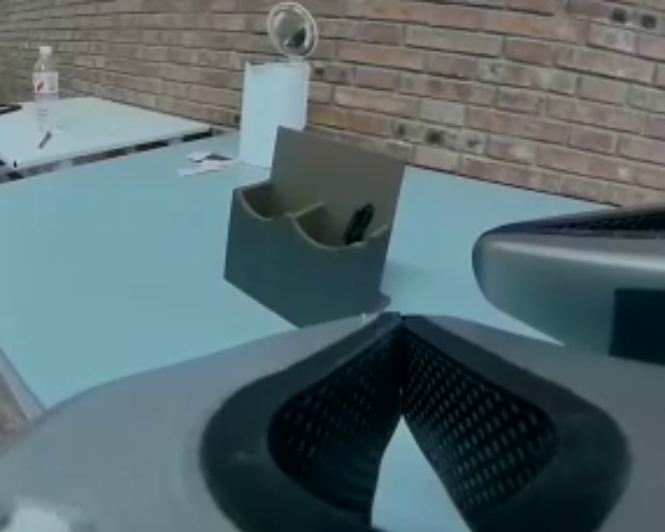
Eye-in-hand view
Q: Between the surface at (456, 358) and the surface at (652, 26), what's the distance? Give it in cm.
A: Just about 86.1 cm.
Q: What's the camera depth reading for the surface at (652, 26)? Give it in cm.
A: It's about 42.3 cm away.
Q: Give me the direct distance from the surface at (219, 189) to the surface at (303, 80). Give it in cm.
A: Straight line: 31.2 cm.
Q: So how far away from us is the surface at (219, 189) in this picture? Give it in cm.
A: About 58.8 cm from the camera.
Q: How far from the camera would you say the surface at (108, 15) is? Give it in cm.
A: That's 107.1 cm.
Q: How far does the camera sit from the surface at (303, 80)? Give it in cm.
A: Around 68.6 cm.
